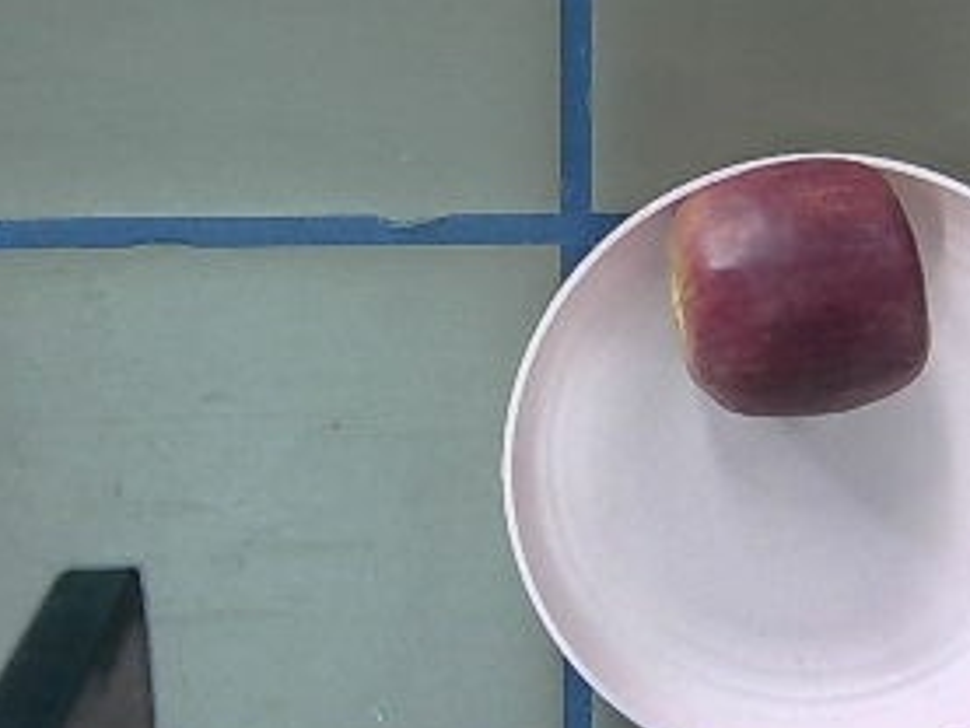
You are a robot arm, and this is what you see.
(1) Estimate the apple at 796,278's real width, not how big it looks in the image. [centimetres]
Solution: approximately 7.0 centimetres
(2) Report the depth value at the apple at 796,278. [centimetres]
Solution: approximately 45.2 centimetres
